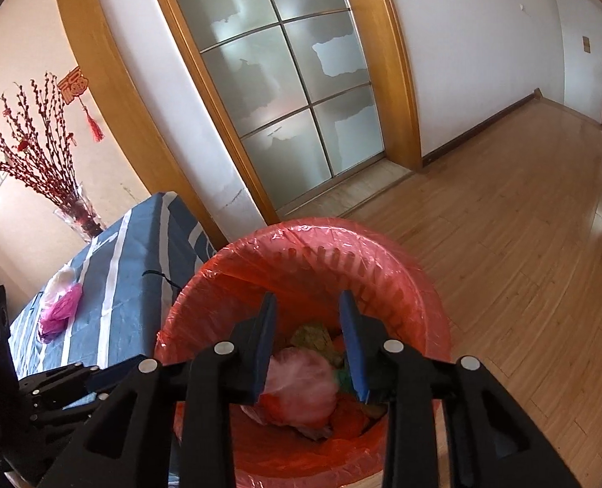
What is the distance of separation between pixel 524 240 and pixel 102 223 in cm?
168.5

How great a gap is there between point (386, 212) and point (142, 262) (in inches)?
48.26

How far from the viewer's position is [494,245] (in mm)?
946

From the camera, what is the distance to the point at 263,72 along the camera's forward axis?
1.059 m

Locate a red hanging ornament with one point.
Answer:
(74,85)

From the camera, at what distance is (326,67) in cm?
116.3

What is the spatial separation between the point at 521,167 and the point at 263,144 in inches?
65.74

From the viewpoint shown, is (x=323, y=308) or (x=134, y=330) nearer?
(x=134, y=330)

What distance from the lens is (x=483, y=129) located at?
1.578 m

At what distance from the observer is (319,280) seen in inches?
13.56

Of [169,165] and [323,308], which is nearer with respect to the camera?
[323,308]

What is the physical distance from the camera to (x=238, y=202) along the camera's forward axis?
1.090m

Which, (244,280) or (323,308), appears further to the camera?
(323,308)

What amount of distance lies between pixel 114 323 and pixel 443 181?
5.304 ft

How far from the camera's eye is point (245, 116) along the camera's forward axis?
3.790 feet

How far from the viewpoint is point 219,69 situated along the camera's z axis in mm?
961

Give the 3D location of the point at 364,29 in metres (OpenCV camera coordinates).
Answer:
(0.341, -1.176, 1.017)

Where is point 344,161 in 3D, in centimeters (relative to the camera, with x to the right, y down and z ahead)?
(27.5, -52.6, 156.8)
